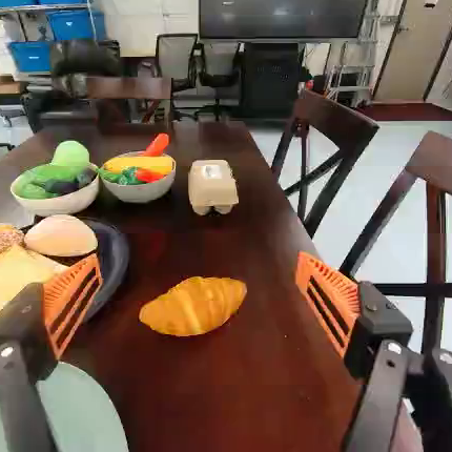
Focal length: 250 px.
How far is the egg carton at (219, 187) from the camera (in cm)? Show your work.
Physical size ≈ 9.3 cm
Edge pixels: (188, 187), (237, 187)
Size in the image = 237 − 188 = 49 px
Distance = focal length × physical size / size in the image = 250 × 9.3 / 49 = 47.4 cm
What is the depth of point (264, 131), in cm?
302.2
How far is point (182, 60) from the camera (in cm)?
264.4
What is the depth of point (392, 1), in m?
3.24
